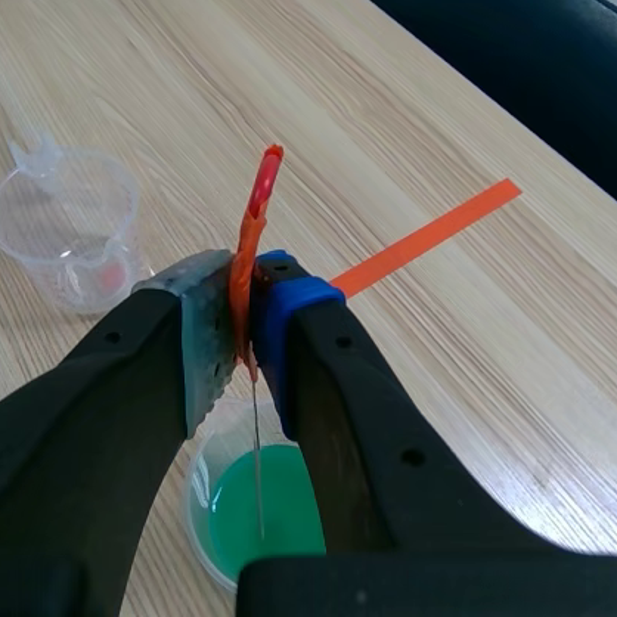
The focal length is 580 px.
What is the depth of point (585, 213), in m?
0.489
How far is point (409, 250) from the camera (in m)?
0.461
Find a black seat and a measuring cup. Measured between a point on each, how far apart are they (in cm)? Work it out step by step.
Black seat: pixel (607, 93), depth ≈ 52.2 cm
Measuring cup: pixel (62, 211), depth ≈ 46.4 cm
Gap in the image plane ≈ 48.5 cm
Depth gap = 52.2 − 46.4 = 5.8 cm
Distance = √(gap in the image plane² + depth gap²) = √(48.5² + 5.8²) = 48.8 cm
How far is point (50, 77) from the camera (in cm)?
54.8
